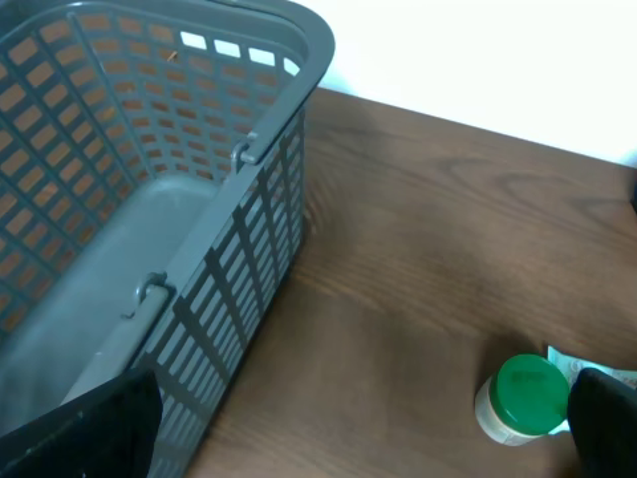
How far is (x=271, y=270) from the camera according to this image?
17.11 inches

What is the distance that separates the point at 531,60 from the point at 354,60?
25.8 centimetres

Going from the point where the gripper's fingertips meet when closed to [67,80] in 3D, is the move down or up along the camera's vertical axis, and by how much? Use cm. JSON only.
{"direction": "up", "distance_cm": 18.7}

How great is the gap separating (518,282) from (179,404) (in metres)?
0.40

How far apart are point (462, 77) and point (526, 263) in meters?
0.28

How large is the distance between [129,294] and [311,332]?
211 mm

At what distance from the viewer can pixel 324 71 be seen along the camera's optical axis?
30.3cm

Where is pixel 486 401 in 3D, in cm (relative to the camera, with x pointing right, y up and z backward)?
(15.8, -15.3, -39.0)

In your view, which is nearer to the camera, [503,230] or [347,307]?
[347,307]

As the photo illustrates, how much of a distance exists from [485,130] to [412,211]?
0.20 metres

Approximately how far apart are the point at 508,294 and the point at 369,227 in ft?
0.63

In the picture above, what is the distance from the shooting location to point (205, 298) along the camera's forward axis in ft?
0.96

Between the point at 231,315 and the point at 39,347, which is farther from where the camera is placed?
the point at 39,347

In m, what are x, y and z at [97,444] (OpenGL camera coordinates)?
(-0.040, -0.037, -0.082)

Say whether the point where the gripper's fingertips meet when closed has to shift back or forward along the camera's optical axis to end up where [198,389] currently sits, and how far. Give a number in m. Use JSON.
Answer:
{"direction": "forward", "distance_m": 0.260}

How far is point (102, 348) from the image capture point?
20.2 cm

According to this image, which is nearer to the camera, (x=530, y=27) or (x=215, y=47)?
(x=215, y=47)

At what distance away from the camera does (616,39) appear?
477 millimetres

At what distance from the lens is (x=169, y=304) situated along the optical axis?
21.6cm

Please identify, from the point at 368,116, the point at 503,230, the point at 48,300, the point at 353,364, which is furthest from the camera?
the point at 368,116

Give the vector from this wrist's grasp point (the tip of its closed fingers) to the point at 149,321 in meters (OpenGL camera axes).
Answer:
(-0.086, -0.005, -0.113)

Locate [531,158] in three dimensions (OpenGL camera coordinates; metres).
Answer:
(0.318, 0.120, -0.614)

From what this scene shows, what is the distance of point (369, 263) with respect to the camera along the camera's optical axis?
1.759 feet

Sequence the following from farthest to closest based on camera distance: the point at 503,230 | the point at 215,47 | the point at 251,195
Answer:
the point at 503,230, the point at 215,47, the point at 251,195

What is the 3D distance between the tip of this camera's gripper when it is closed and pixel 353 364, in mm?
389

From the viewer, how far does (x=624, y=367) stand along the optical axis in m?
0.44

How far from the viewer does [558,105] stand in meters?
0.57
